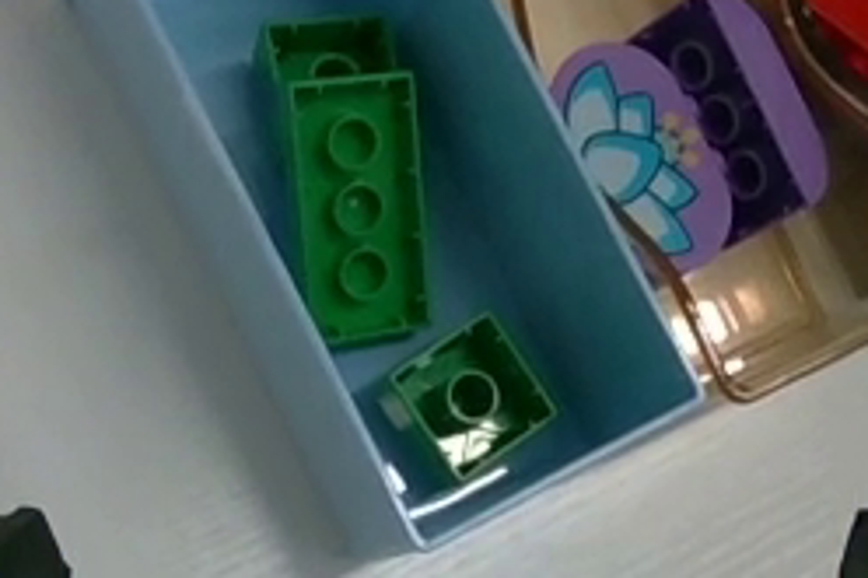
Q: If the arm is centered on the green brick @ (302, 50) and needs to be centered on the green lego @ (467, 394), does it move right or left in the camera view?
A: right
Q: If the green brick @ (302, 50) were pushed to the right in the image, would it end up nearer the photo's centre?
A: yes
